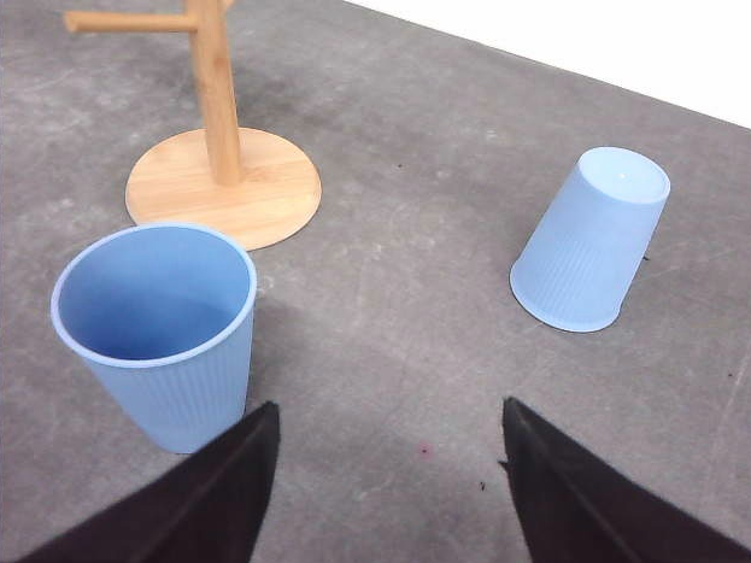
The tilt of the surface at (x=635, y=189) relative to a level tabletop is 1°.
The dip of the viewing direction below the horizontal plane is 48°.
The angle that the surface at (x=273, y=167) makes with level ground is 3°.
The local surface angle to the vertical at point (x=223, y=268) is 8°.
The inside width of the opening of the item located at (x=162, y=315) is 7.7 cm.
